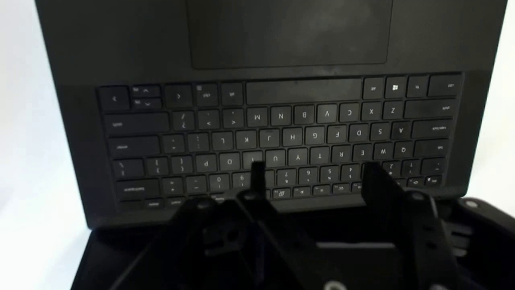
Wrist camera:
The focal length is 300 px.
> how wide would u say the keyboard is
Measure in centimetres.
10
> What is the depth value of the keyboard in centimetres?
23
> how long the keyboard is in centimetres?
29
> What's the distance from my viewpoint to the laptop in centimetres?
23
